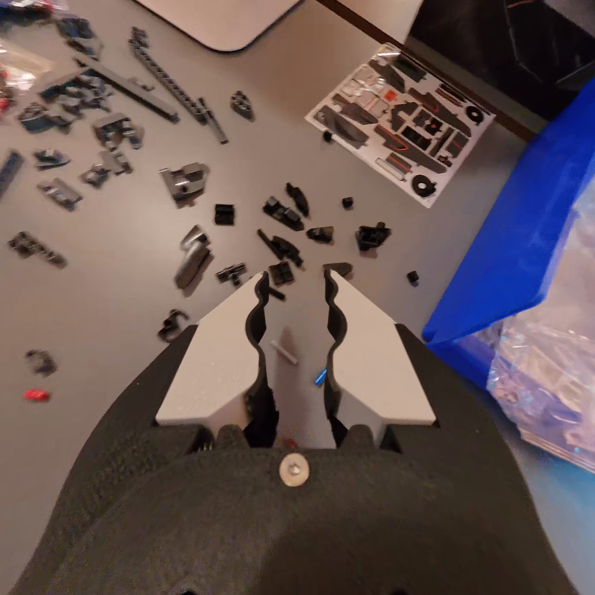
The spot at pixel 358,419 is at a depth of 7 centimeters.
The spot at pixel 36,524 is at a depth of 14 centimeters.
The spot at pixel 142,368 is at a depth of 17 centimeters.
